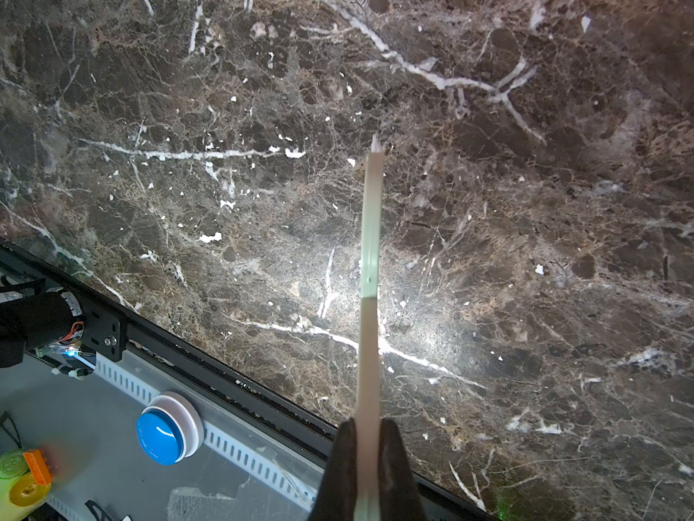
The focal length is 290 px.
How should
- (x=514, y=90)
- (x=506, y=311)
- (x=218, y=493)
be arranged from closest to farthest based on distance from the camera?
(x=514, y=90) < (x=506, y=311) < (x=218, y=493)

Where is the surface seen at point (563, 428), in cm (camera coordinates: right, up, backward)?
(18.8, -13.5, -23.7)

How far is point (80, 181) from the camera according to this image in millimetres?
393

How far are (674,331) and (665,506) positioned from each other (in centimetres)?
14.4

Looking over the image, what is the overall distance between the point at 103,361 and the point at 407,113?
52.2 centimetres

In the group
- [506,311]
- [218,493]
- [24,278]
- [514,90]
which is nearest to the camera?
[514,90]

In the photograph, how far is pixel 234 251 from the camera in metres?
0.329

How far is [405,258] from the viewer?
0.261 metres

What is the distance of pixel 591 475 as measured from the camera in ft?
0.769

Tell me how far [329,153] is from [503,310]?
7.84 inches

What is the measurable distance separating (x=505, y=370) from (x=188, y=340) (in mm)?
364

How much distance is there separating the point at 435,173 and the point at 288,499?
1.312 ft

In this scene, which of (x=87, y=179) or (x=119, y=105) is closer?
(x=119, y=105)

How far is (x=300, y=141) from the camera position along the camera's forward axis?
278 mm

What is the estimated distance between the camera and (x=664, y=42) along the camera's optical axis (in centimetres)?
17.7

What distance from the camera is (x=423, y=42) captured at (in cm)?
22.7

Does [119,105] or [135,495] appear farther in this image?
[135,495]

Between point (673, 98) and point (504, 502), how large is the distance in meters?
0.334

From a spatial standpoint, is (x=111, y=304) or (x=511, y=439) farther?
(x=111, y=304)

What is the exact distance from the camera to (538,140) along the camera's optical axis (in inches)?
8.27

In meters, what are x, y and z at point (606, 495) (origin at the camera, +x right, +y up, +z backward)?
(0.225, -0.190, -0.233)

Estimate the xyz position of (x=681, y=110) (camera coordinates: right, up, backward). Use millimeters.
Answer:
(215, 91, -179)

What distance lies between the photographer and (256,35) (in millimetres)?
274
